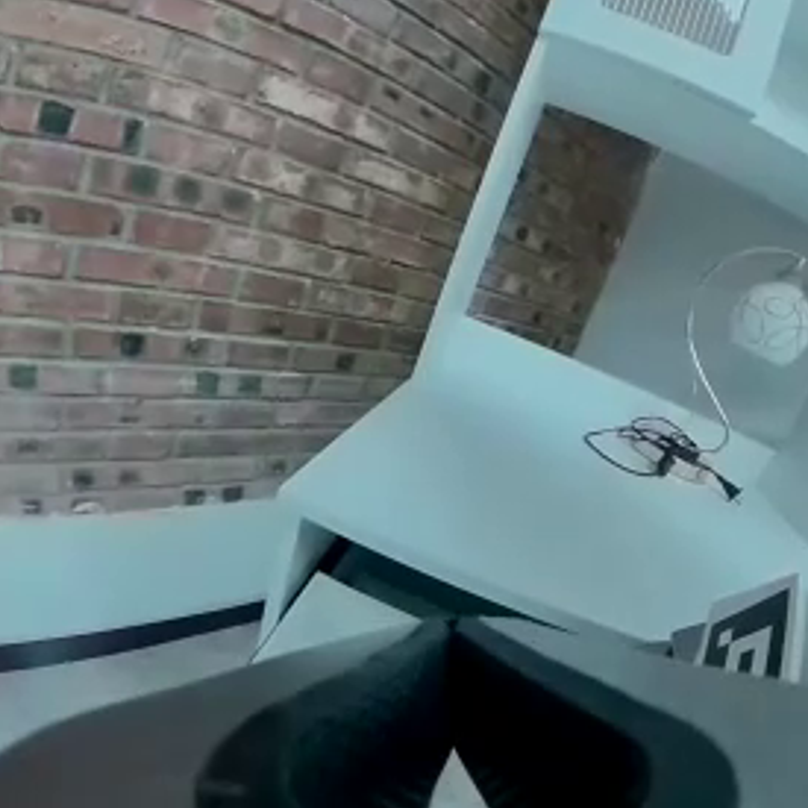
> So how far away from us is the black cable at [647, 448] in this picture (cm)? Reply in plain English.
Close to 72.1 centimetres.
